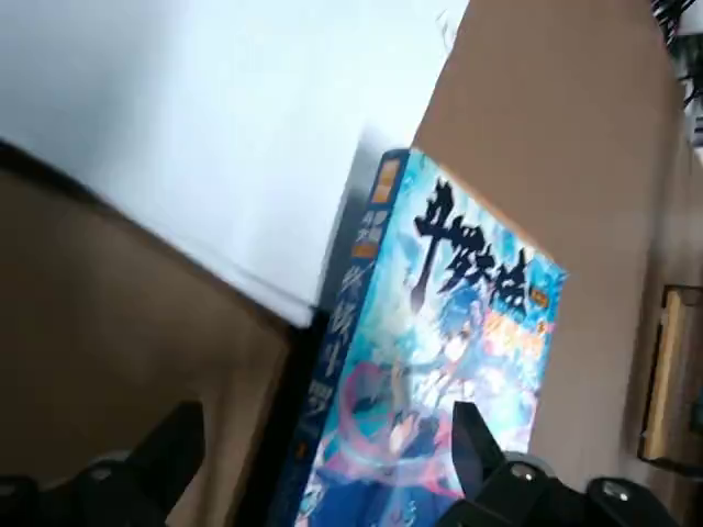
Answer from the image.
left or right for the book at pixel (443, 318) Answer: right
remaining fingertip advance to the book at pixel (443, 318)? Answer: 29 mm
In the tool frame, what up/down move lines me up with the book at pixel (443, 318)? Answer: up 26 mm
